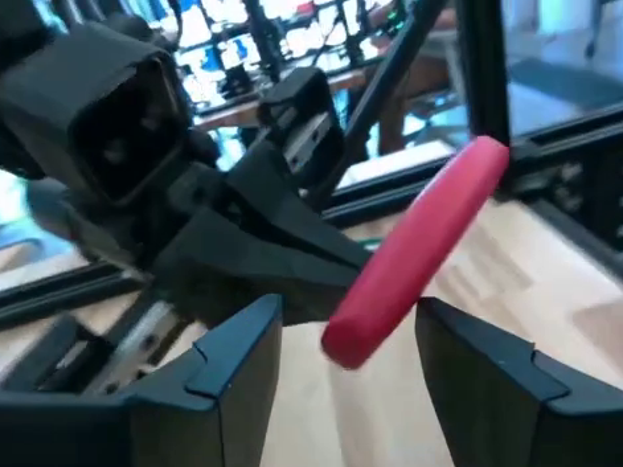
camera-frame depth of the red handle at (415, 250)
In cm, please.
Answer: Around 9.6 cm.
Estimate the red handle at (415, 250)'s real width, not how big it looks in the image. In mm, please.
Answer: It's about 13 mm across.
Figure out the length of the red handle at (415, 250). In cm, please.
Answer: It comes to about 6.7 cm.
